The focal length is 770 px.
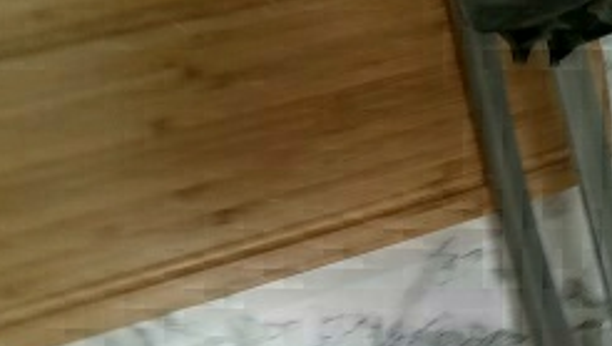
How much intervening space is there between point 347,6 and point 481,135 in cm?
9.6

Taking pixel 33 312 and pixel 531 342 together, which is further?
pixel 531 342

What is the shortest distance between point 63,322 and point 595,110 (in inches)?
10.30

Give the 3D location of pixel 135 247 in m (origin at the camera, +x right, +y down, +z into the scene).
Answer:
(-0.078, 0.035, 0.369)

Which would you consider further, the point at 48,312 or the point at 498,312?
the point at 498,312

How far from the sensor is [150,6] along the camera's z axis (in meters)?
0.385

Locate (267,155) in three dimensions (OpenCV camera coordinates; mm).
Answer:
(-19, -8, 380)

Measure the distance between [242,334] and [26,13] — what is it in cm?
18.2

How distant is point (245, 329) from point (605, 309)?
195mm

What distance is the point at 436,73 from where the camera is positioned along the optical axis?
39.5 cm

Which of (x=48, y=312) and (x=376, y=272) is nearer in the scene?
(x=48, y=312)

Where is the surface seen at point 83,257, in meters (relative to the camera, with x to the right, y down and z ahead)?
(-0.100, 0.039, 0.366)

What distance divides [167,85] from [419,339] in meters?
0.179

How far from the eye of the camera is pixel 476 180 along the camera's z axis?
0.390 m

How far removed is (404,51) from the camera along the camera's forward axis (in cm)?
39.5

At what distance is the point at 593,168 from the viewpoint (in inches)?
13.32

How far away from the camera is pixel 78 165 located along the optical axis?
0.371 m

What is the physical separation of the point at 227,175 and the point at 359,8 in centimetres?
10.9

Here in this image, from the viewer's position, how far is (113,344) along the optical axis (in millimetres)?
378

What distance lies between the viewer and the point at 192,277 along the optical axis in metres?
0.369

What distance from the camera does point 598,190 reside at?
0.335m
